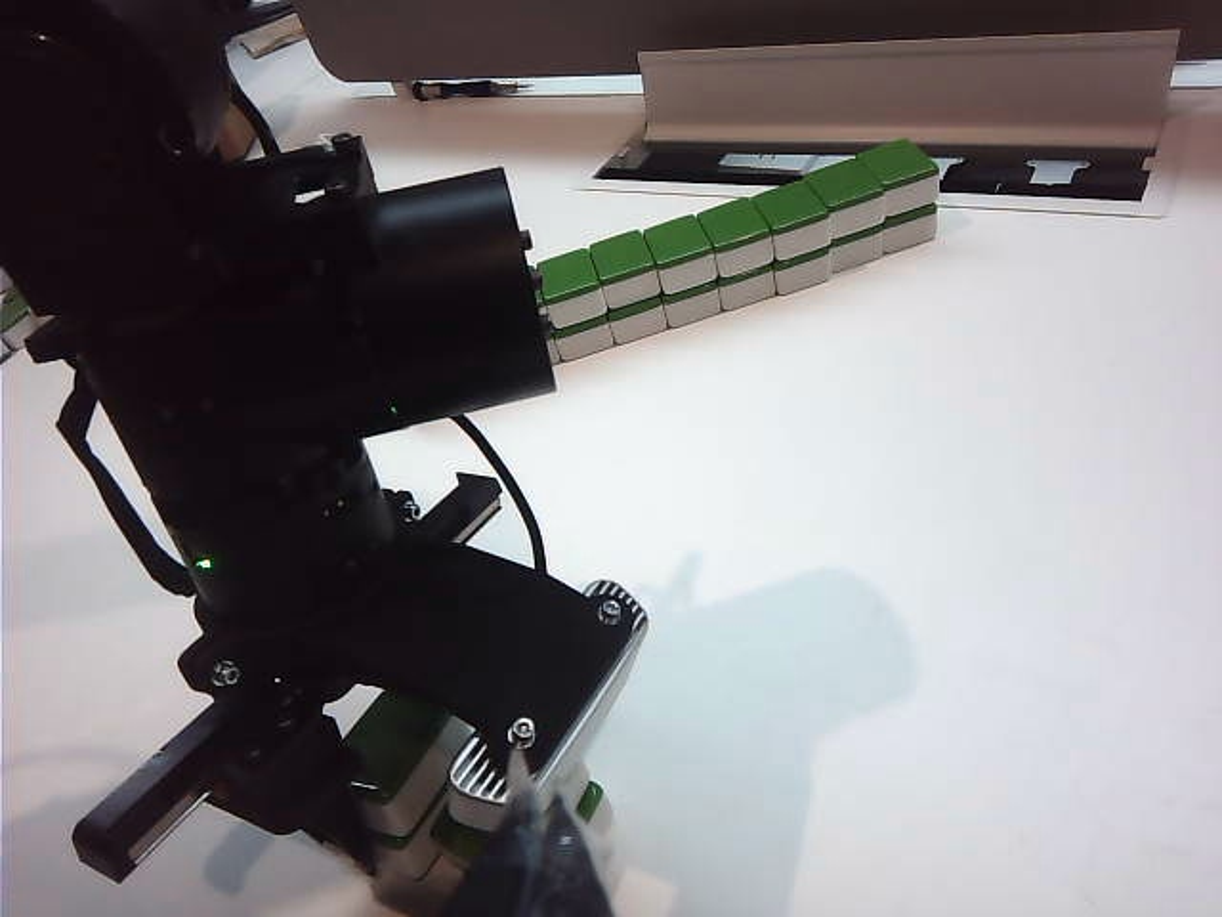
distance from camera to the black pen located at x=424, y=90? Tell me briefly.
About 88.4 cm from the camera.
